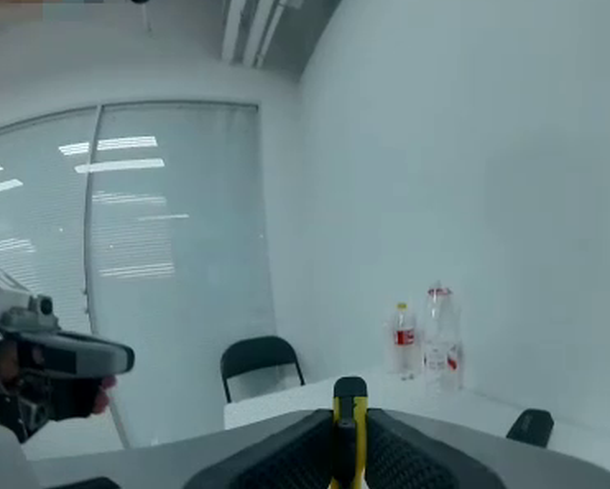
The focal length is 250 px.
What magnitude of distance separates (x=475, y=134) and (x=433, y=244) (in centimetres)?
30.4

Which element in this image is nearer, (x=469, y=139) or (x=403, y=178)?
(x=469, y=139)

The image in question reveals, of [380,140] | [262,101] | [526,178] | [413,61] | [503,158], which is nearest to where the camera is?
[526,178]

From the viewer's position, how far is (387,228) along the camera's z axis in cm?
82.5

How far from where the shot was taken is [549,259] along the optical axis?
12.81 inches

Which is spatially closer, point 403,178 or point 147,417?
point 403,178

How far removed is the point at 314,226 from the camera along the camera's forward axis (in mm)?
1490

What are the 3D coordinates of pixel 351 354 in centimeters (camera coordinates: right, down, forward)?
(20.6, 51.4, 106.8)

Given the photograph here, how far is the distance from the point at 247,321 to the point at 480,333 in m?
1.33

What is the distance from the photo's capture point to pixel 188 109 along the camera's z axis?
5.379 feet

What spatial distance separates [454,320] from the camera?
0.54m

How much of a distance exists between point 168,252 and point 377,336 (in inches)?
50.52

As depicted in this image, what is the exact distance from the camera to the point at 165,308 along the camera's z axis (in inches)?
55.02

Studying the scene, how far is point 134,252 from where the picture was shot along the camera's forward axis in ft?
4.60

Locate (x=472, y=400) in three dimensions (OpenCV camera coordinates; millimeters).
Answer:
(407, 381, 444)

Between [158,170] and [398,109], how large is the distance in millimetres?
1438

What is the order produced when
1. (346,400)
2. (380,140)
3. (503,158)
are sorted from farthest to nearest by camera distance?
(380,140) > (503,158) > (346,400)

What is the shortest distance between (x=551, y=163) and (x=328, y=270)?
108.9 cm

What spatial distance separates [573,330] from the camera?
0.873ft

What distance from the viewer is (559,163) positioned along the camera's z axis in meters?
0.31

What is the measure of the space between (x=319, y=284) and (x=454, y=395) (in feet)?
3.29

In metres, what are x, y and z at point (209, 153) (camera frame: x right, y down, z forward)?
(-0.631, -0.599, 1.630)

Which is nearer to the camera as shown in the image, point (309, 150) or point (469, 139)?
point (469, 139)
